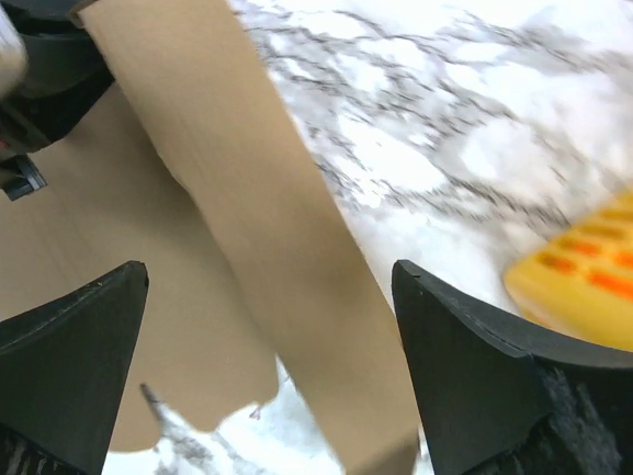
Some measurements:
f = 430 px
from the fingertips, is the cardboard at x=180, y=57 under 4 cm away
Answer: No.
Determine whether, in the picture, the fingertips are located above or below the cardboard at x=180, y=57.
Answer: Below.
